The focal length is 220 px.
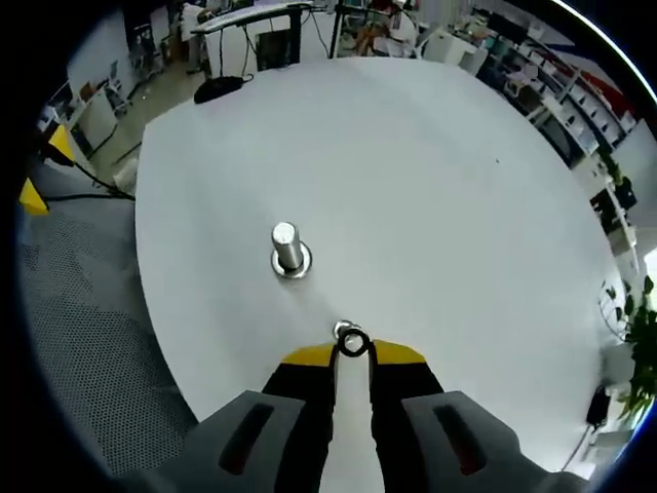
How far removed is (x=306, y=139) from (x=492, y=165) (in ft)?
1.076

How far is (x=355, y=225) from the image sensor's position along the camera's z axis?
0.224 m

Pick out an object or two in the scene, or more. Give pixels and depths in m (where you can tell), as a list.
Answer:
- washer (352, 342)
- threaded stud (287, 247): 0.142 m

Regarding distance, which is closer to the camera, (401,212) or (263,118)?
(401,212)

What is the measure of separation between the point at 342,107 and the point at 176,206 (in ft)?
0.970

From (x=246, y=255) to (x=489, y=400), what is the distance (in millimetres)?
313

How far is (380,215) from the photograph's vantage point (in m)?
0.233

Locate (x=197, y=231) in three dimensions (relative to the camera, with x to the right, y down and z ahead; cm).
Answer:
(-16.1, -1.6, 19.8)

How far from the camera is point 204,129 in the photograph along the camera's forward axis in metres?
0.265

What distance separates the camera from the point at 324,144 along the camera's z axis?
268 millimetres

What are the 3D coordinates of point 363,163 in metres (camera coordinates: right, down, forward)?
(0.024, -0.104, 0.261)

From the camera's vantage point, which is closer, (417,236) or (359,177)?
(417,236)

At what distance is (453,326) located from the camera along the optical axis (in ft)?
0.634

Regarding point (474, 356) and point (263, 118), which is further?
point (263, 118)

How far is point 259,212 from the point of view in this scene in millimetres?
216

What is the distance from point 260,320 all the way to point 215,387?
8.4cm

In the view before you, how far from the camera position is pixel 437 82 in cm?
45.4

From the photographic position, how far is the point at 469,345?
7.34 inches
